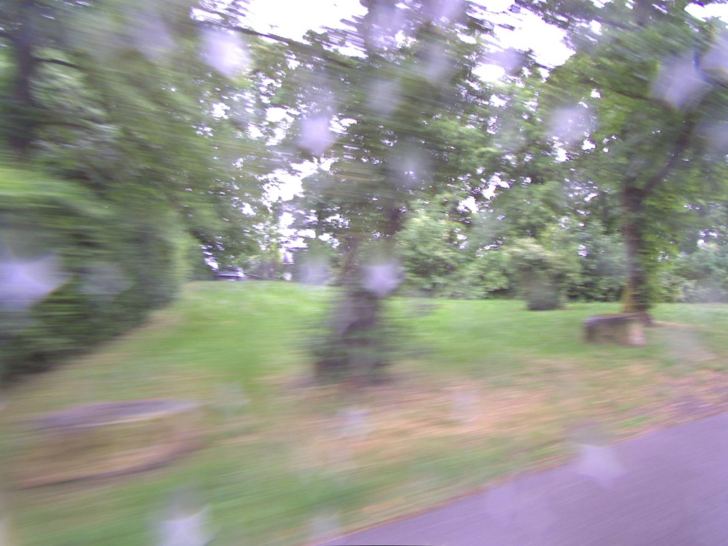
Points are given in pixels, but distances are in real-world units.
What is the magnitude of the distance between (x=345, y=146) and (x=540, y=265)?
10.5 meters

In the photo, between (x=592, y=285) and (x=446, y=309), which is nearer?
(x=446, y=309)

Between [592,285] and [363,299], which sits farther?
[592,285]

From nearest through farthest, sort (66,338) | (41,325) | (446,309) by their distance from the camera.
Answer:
(41,325)
(66,338)
(446,309)

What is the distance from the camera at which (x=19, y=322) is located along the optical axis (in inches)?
197

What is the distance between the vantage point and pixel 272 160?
11.5ft

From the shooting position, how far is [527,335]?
7.83m

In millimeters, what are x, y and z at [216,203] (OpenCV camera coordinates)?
(-9306, -4243, 28874)

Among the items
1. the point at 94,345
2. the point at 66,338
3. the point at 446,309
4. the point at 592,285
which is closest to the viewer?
the point at 66,338

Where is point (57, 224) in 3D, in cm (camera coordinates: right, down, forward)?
(-452, -69, 684)

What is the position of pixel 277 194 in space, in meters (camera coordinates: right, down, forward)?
(-0.73, -0.63, 3.84)

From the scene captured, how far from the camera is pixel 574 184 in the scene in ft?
76.7

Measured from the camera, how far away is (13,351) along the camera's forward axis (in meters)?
5.71

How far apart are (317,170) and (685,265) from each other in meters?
17.6

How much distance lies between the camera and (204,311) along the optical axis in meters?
10.9

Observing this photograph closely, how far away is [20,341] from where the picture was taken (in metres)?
5.25

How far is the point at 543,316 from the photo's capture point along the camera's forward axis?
970cm

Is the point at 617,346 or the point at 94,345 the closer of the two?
the point at 617,346

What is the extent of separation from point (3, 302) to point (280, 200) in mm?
3445

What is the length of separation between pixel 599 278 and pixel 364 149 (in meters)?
14.4

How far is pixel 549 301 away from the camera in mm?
12801

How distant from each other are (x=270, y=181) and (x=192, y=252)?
2263 cm

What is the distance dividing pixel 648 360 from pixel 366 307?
4.46 metres
